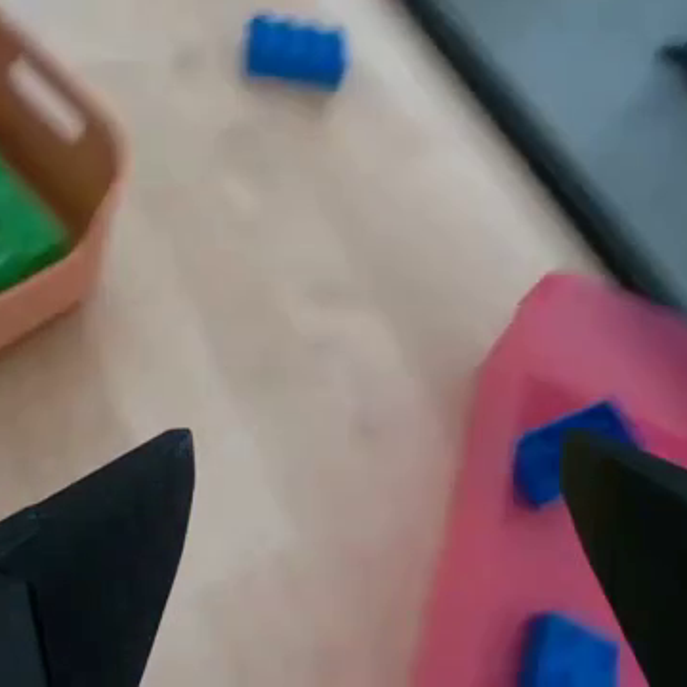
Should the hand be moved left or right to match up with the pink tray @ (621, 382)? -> Right.
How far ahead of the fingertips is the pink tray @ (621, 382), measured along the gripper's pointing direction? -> 0.197 metres.
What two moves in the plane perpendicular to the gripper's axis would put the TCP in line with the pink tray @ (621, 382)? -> 0.148 metres to the right, 0.075 metres down.
